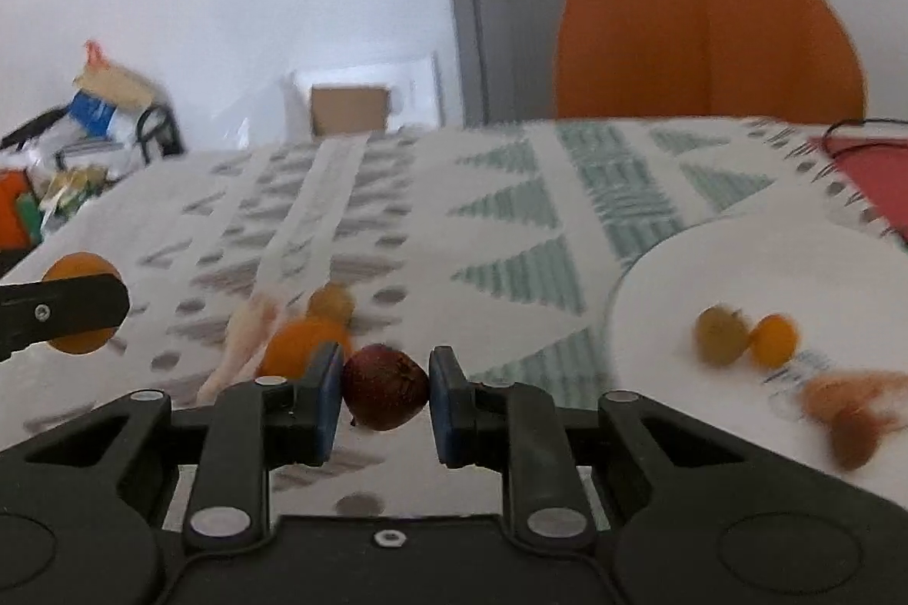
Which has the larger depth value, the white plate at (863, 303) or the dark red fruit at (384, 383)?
The white plate

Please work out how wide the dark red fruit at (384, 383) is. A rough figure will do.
2 centimetres

